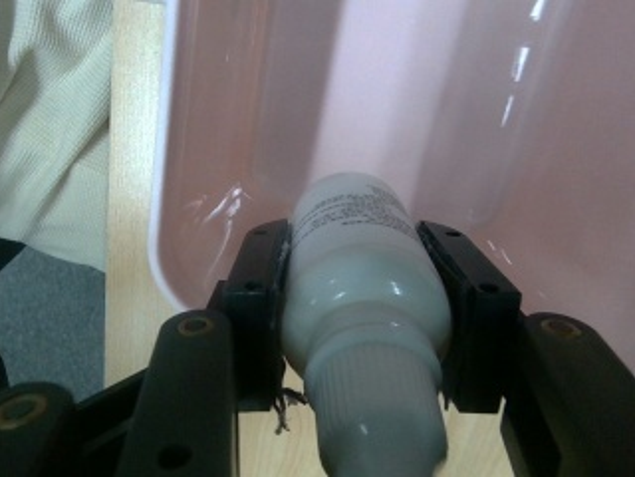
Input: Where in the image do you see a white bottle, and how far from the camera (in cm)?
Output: (364, 289), 7.4 cm
